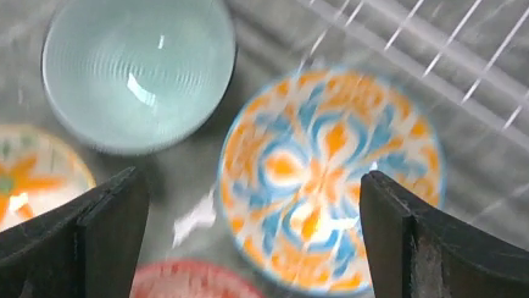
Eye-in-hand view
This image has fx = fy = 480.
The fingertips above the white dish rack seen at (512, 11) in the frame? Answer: No
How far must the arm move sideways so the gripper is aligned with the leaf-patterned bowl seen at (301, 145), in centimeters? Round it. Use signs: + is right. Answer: 2
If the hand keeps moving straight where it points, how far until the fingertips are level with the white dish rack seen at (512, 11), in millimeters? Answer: 181
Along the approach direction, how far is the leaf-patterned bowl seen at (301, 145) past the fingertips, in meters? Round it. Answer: 0.10
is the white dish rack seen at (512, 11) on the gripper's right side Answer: Yes
